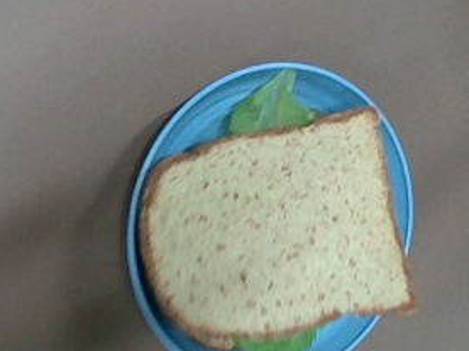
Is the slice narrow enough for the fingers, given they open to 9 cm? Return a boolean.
false
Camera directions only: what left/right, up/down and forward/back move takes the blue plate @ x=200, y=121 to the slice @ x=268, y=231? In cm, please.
right: 3.5 cm; down: 6.2 cm; back: 3.6 cm
